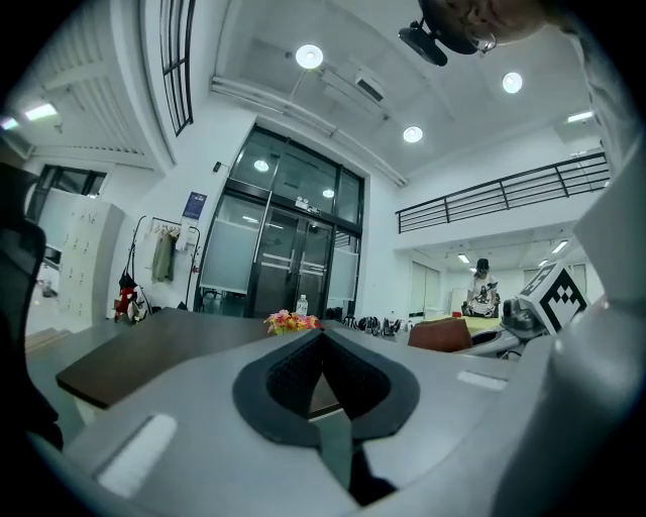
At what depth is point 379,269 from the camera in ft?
12.473

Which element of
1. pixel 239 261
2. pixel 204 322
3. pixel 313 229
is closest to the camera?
pixel 204 322

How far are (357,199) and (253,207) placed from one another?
9.464 feet

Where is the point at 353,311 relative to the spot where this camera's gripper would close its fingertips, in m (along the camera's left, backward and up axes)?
(-0.752, -3.460, -1.345)

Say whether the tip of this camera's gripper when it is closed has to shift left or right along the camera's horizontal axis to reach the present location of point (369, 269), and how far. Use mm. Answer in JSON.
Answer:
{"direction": "right", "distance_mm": 1146}

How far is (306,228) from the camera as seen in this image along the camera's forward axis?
127.91 inches

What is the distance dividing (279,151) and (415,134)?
3.367 m

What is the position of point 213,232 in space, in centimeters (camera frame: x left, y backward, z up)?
(192.4, -234.4, 38.5)

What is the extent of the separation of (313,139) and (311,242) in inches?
100.32

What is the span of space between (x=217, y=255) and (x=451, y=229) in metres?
4.977

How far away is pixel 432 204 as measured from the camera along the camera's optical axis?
3.564 m

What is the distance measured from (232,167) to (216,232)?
1.360 m

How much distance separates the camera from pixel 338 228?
3.678 metres

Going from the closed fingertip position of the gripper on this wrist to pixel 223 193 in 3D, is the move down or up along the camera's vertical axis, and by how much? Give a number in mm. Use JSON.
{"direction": "up", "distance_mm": 1203}

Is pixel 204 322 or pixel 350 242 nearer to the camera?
pixel 204 322

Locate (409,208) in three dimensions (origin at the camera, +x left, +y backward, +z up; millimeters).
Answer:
(-2596, -4126, 1386)

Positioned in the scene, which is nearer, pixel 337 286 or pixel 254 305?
pixel 254 305

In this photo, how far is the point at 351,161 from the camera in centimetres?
377.2

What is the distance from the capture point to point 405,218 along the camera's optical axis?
4271 mm

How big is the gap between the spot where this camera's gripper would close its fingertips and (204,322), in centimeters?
82.4

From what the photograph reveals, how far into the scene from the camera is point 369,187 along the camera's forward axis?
159.01 inches

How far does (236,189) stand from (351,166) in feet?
10.166

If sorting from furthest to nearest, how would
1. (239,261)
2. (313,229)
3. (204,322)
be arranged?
(313,229)
(239,261)
(204,322)

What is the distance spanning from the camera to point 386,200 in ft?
14.221

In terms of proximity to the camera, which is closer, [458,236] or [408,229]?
[458,236]

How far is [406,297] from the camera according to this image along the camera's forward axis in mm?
4386

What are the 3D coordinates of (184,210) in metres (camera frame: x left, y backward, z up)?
(2.142, -1.832, 0.683)
